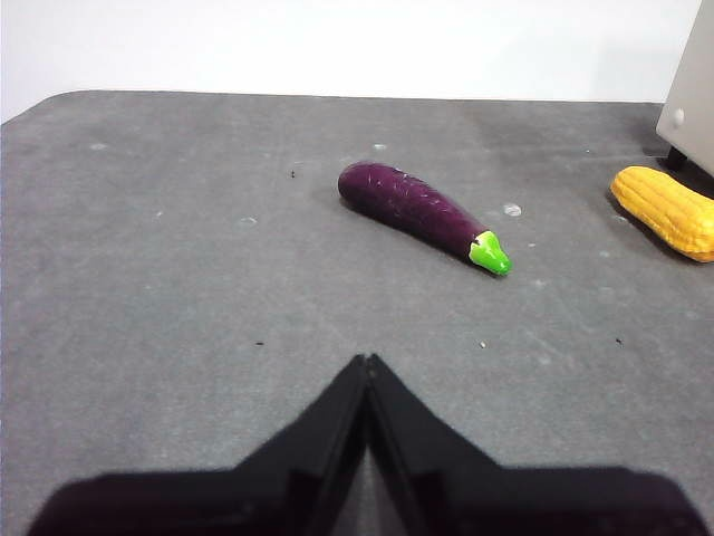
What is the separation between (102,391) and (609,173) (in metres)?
0.492

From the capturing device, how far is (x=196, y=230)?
15.92 inches

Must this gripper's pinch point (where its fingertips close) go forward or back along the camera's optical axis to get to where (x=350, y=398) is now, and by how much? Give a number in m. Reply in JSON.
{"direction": "back", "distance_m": 0.020}

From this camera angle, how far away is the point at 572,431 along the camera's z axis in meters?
0.255

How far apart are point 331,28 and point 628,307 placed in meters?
0.526

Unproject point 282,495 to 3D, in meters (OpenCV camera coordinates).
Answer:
(-0.009, 0.024, 0.053)

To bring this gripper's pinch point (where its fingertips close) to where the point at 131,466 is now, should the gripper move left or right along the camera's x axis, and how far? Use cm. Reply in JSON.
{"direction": "left", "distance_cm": 10.7}

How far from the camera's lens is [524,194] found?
1.566 feet

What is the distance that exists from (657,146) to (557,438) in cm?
47.4

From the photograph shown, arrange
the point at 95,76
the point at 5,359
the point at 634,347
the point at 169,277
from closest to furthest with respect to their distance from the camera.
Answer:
the point at 5,359 → the point at 634,347 → the point at 169,277 → the point at 95,76

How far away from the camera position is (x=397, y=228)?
16.45 inches

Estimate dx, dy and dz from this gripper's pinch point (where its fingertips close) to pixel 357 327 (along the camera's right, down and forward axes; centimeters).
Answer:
(-0.6, 0.7, 19.1)

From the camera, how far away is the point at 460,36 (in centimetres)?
68.6

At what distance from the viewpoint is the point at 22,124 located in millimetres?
587

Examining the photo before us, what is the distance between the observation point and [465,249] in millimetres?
367

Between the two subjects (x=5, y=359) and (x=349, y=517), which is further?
(x=5, y=359)

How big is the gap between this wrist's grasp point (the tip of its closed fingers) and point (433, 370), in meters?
0.170

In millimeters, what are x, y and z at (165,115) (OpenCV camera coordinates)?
(-246, -189, 628)

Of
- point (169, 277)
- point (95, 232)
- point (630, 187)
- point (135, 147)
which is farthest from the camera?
point (135, 147)

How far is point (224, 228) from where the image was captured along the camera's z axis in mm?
409

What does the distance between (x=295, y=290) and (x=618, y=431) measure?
20.6cm

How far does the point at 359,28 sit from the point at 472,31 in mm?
151

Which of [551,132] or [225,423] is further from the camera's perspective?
[551,132]

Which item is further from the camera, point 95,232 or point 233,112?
point 233,112

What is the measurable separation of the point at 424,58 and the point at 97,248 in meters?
0.508

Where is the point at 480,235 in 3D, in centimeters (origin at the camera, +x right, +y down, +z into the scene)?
(8.2, -2.4, 36.4)

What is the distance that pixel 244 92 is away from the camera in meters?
0.714
